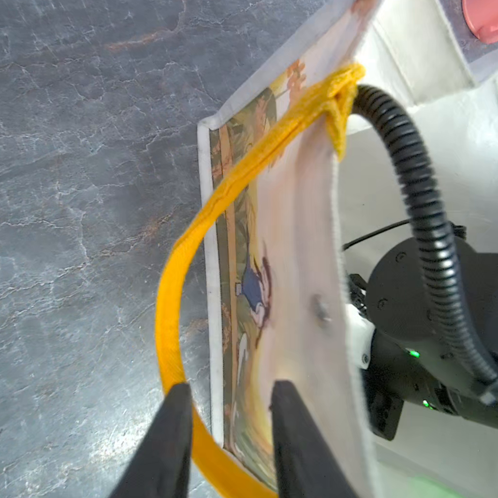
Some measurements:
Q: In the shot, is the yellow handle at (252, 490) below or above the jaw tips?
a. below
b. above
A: a
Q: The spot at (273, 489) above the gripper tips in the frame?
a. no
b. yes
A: a
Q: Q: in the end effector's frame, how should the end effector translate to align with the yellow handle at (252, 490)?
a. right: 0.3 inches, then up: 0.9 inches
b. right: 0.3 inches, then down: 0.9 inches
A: b
